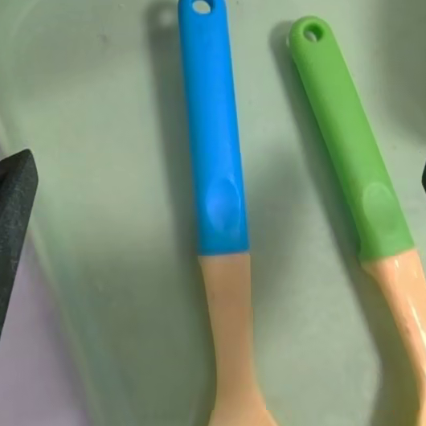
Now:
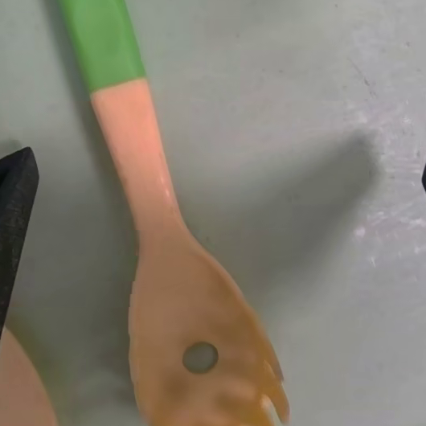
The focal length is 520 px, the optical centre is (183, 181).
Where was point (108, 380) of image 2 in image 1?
out of view
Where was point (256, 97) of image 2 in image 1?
out of view
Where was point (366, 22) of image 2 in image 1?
out of view
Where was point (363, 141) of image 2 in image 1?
out of view
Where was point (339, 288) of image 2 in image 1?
out of view
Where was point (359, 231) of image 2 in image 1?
out of view
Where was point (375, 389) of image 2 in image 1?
out of view
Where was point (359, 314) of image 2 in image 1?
out of view
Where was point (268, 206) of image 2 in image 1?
out of view
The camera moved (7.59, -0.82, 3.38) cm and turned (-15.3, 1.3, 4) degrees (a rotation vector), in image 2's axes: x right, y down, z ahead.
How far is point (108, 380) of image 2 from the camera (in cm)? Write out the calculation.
Match in image 1: out of view, so can't triangulate
Depth ~ 14.5 cm
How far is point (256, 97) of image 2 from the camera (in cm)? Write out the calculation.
Match in image 1: out of view, so can't triangulate
Depth ~ 13.8 cm
